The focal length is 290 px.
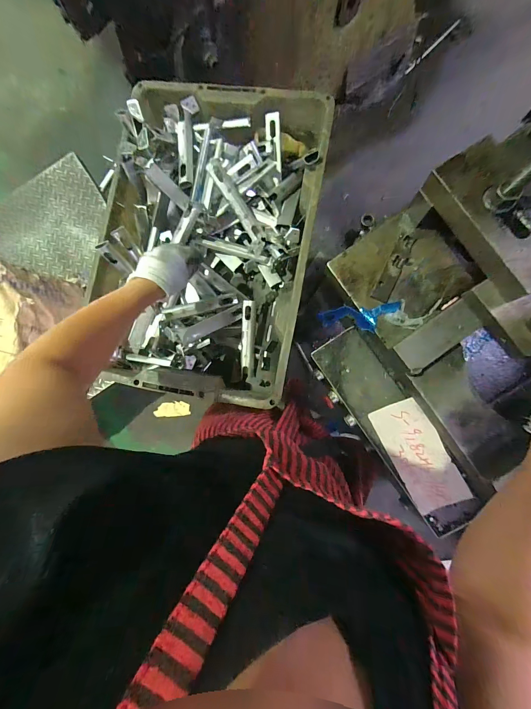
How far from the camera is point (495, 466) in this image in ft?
1.358

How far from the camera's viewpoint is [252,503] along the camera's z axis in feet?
0.614

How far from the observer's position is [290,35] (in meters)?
0.993

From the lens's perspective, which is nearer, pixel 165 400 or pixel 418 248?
pixel 418 248

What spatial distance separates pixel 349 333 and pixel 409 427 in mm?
203

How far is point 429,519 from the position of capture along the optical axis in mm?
520

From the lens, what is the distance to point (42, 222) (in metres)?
1.140

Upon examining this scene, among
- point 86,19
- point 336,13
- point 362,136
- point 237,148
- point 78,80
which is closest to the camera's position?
point 237,148

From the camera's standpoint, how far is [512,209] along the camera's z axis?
1.196ft

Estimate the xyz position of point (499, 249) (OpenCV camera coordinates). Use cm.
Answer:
(29.2, -13.1, 36.2)

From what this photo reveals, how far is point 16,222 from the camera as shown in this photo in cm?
115.2

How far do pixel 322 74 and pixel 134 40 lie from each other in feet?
2.318

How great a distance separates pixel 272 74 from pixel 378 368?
1.177m

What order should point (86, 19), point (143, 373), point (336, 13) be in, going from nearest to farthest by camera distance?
point (143, 373) < point (86, 19) < point (336, 13)

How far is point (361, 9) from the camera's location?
1043 mm

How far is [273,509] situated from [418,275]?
429mm

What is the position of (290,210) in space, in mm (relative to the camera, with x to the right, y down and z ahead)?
(54, -308, 624)

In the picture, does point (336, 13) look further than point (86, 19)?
Yes

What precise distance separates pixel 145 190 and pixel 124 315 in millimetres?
363

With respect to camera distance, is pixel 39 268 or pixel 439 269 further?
pixel 39 268

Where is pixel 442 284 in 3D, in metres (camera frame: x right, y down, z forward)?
(0.280, -0.111, 0.459)

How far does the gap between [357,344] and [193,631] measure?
0.498 metres

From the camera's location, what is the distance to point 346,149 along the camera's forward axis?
1416 mm
